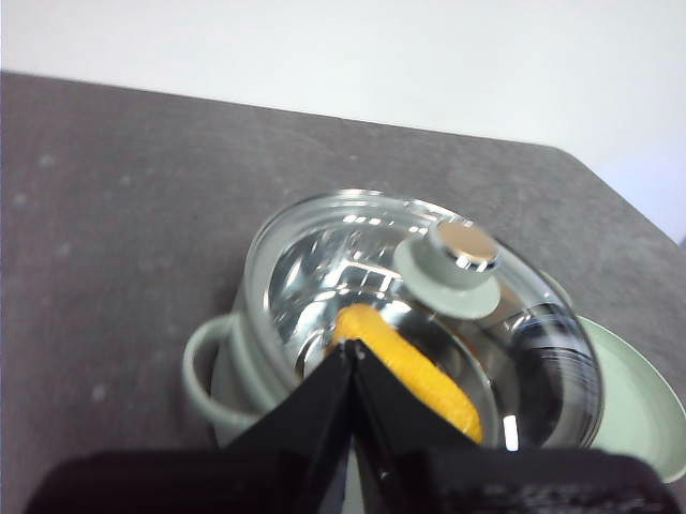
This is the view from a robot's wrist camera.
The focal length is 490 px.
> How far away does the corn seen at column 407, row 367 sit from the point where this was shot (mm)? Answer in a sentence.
From the viewpoint of this photo, the corn seen at column 407, row 367 is 343 millimetres away.
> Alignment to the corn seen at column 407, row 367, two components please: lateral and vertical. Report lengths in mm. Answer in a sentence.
The sideways and vertical offset from the gripper's axis to the corn seen at column 407, row 367 is 40 millimetres right and 121 millimetres down.
